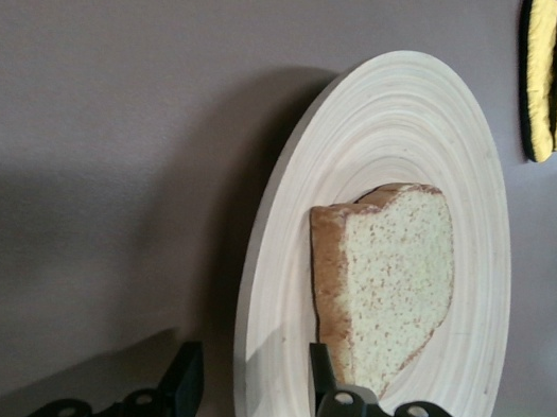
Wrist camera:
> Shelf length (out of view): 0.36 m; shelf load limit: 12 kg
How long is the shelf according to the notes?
The shelf is 0.36 m long.
> Does the point at (370, 284) lie farther from the camera than the point at (38, 20)? Answer yes or no.
yes
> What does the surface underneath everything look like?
Plain, smooth and greyish
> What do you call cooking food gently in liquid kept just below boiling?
Simmering
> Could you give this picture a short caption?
Bread slice on a plate
> please estimate depth for the bread located at (394, 279)
Reply in plain English.
Relative to the camera, the bread located at (394, 279) sits at a depth of 23.7 cm.
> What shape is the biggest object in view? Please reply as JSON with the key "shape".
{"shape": "round"}
